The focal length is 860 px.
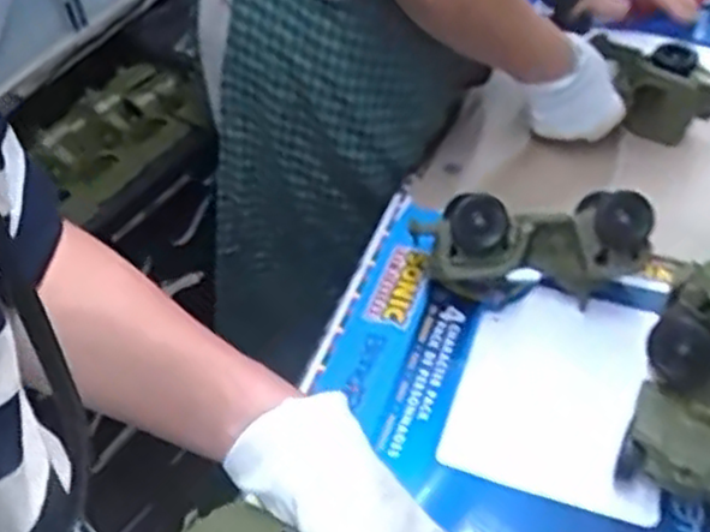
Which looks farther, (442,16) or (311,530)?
(442,16)

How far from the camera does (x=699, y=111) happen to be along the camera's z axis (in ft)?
2.665

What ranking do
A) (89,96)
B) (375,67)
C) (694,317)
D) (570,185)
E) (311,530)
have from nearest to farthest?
1. (311,530)
2. (694,317)
3. (375,67)
4. (570,185)
5. (89,96)

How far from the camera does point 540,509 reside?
1.906 ft

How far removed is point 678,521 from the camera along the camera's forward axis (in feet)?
1.876

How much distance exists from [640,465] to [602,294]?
182 mm

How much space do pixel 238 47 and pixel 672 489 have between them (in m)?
0.483

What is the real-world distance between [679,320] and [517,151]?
0.419 m

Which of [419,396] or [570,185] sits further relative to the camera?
[570,185]

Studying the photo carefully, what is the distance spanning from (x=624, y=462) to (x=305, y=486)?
0.899 feet

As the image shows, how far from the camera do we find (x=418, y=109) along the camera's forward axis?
0.751 meters

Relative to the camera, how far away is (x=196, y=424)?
0.411 metres

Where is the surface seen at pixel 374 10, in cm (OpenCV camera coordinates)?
(1.5, -20.5, 68.1)

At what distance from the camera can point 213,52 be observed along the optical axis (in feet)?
2.511

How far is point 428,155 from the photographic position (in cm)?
83.6

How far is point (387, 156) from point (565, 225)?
7.38 inches

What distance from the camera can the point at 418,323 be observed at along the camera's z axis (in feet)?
2.265

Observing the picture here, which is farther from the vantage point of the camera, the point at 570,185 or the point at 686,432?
the point at 570,185

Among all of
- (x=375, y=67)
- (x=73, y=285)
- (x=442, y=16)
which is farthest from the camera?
(x=375, y=67)

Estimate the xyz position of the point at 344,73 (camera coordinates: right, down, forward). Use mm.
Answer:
(-9, -160, 711)

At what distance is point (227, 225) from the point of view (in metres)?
0.868

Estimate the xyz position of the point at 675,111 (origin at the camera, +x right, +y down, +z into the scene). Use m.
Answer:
(0.313, -0.151, 0.828)

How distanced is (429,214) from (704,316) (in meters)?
0.299
